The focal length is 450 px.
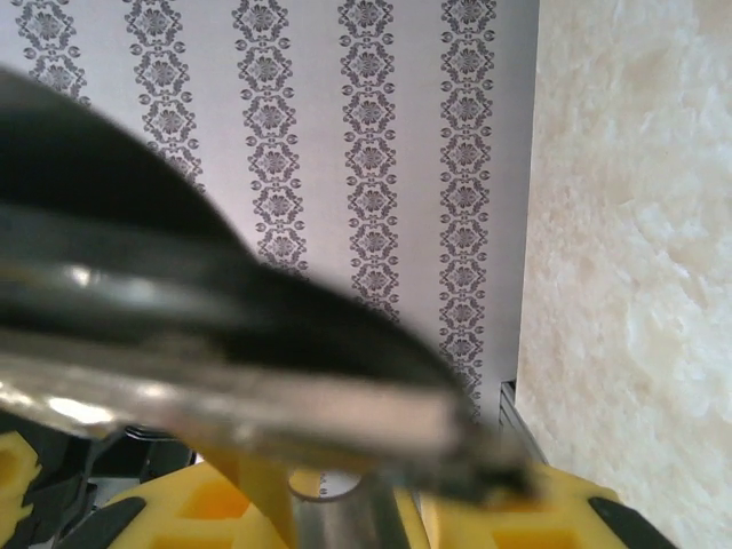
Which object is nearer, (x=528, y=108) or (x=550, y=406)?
(x=550, y=406)

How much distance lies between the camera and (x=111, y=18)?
564 mm

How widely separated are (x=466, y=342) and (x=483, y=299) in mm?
76

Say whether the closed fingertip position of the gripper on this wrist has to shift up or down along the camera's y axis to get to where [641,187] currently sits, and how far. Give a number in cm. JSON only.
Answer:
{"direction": "up", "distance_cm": 10.8}

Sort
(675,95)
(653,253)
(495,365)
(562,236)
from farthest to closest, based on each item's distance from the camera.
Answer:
1. (495,365)
2. (562,236)
3. (653,253)
4. (675,95)

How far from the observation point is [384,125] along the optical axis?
2.014ft

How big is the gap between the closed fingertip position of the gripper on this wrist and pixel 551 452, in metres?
0.534

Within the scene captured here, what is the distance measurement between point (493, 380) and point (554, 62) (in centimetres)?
47.1

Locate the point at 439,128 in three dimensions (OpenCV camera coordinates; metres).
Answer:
(0.101, -0.207, 0.616)

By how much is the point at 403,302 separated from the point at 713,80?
0.470 meters

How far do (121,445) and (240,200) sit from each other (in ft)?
1.466

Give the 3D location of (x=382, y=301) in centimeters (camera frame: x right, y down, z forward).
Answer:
(2.5, 3.3, 68.7)

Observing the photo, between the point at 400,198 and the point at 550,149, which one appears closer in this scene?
the point at 550,149

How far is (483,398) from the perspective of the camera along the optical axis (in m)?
0.743

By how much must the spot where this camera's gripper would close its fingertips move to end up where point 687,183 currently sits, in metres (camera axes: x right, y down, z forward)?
(0.216, -0.100, 0.206)

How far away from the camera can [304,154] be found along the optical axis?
0.622 m

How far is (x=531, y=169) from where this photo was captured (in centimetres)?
57.1

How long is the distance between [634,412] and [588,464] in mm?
113

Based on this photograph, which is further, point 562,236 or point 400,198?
point 400,198

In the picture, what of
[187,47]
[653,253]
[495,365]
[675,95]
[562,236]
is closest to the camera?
[675,95]

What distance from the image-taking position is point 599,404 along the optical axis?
1.399 feet

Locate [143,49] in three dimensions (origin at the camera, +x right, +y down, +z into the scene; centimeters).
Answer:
(-28.8, -29.7, 57.6)

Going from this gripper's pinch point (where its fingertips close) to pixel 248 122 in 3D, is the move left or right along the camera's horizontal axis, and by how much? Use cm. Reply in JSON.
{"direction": "left", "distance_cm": 16.0}

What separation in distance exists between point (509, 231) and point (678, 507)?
1.348ft

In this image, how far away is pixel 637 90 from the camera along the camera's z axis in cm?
34.8

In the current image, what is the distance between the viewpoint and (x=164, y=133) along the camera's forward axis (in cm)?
60.7

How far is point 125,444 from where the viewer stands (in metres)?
0.243
